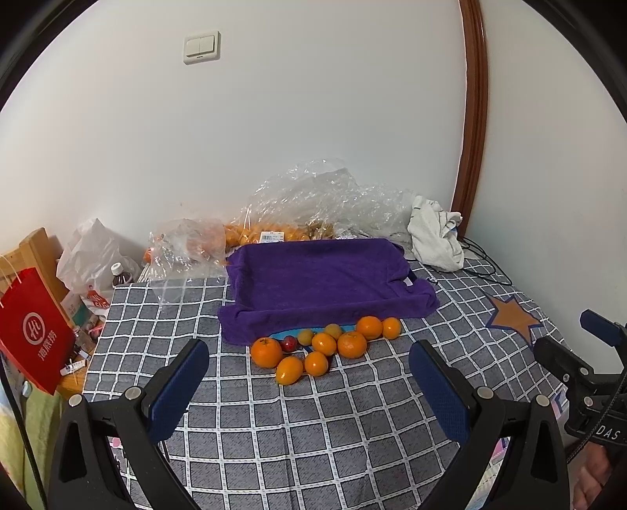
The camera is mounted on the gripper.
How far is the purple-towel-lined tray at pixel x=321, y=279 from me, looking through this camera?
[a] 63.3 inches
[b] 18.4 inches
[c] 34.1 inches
[b]
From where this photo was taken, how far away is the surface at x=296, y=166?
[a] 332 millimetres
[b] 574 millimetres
[b]
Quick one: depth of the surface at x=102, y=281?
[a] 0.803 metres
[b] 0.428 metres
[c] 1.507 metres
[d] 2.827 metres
[b]
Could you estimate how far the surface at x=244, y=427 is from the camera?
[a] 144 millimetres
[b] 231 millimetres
[b]
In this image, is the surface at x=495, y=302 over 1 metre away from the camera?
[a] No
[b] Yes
[a]
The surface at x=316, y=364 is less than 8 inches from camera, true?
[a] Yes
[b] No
[b]
